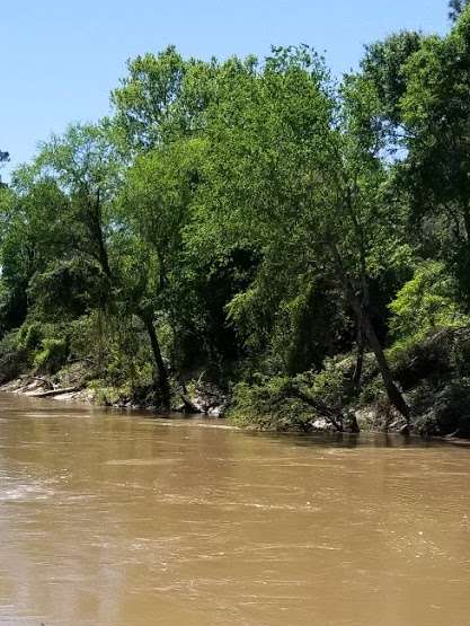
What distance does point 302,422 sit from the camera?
106 ft

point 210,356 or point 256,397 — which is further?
point 210,356

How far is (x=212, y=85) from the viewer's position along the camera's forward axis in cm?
4838

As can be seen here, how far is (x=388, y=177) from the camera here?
1253 inches

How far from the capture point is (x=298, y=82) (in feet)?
104

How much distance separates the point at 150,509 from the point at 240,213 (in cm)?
1683

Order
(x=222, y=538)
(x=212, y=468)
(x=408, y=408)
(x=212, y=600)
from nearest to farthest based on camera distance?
(x=212, y=600), (x=222, y=538), (x=212, y=468), (x=408, y=408)

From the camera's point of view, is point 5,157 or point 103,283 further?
point 5,157

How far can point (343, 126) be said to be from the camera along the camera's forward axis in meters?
32.5

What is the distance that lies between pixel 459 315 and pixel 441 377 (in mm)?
2231

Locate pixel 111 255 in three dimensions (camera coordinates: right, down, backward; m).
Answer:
(-5.73, -2.60, -44.97)

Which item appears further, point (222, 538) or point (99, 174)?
point (99, 174)

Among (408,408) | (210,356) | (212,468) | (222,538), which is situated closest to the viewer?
(222,538)

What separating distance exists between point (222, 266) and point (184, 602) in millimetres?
32084

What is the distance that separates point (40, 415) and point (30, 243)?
1169 centimetres

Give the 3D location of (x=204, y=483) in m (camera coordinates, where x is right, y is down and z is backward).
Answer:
(-0.64, 3.58, -20.28)

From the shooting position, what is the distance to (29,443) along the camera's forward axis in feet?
91.2

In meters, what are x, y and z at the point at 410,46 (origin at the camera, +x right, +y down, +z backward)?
(6.38, -9.72, -38.65)

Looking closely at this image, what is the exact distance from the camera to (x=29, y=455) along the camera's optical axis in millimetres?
24946

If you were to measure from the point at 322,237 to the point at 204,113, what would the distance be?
17.9m

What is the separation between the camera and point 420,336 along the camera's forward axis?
108ft

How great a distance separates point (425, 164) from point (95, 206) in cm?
1944

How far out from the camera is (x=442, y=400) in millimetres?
29895
